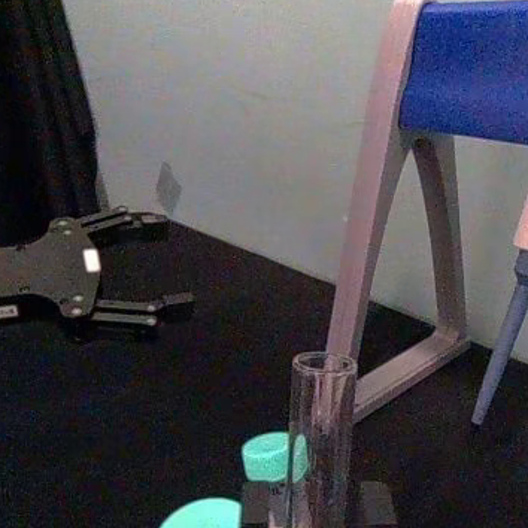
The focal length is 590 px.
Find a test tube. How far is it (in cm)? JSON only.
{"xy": [313, 452], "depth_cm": 14.3}
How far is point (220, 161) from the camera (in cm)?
70.8
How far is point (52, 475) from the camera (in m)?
0.39
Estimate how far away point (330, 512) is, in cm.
14.5
